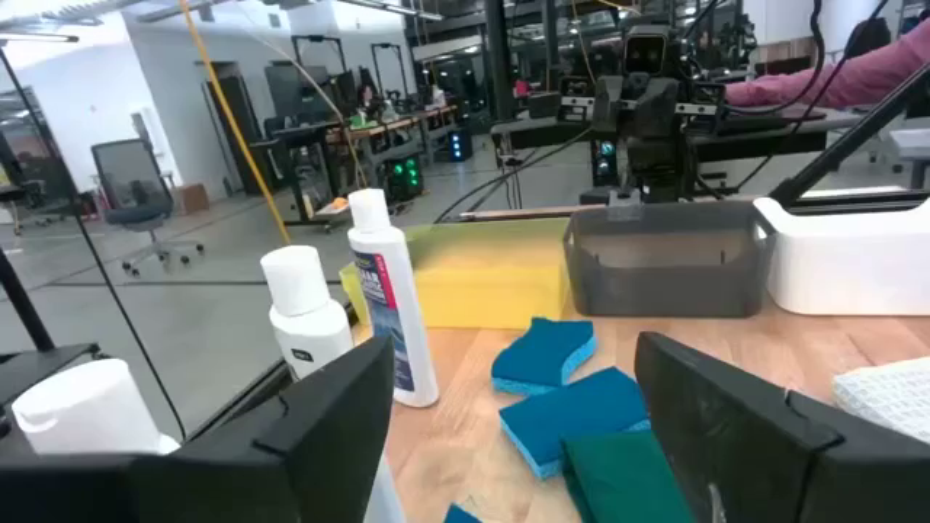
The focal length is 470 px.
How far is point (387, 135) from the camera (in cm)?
534.4
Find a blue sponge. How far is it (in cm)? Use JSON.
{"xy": [534, 368], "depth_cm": 39.6}
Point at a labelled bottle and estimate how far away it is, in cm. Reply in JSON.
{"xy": [375, 238], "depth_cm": 34.6}
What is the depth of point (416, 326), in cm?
37.2
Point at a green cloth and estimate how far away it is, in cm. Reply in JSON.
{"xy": [621, 481], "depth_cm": 26.4}
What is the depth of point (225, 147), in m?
5.979
